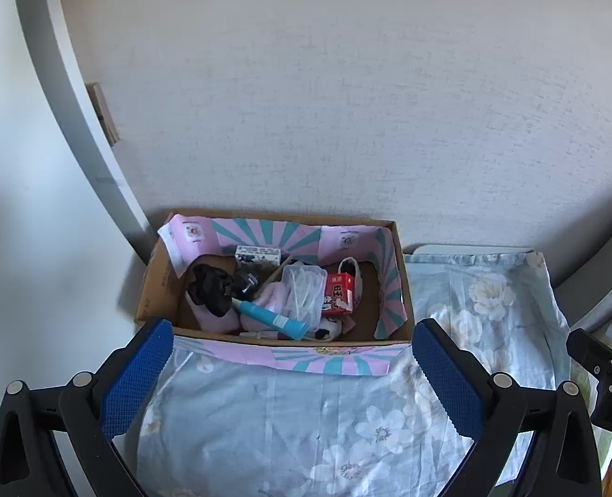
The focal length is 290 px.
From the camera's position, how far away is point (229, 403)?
1.096ft

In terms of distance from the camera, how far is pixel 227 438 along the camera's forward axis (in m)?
0.303

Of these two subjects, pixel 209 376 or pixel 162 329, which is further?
pixel 209 376

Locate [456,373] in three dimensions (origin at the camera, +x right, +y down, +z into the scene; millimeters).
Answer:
(45, 36, 70)

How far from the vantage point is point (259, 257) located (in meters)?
0.408

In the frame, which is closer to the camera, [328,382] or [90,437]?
[90,437]

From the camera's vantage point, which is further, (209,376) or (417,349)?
(209,376)

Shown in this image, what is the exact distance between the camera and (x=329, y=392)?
0.347m

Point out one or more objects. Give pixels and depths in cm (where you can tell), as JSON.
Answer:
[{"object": "red packet", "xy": [337, 294], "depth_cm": 36.5}, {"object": "cardboard box", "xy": [154, 288]}, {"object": "blue tube", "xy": [268, 318], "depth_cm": 33.1}, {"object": "clear plastic bag", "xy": [302, 288]}, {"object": "small white printed box", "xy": [256, 255], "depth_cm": 40.8}]

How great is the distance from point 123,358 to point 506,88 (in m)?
0.391

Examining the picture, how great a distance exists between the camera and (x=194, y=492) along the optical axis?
249mm

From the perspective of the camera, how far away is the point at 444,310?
421mm

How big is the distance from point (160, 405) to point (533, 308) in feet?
2.189

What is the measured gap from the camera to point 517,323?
15.61 inches

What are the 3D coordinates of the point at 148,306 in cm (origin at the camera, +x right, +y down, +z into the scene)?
(-20.7, 7.6, 33.0)

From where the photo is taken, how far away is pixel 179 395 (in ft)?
1.097

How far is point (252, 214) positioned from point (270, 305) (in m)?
0.129
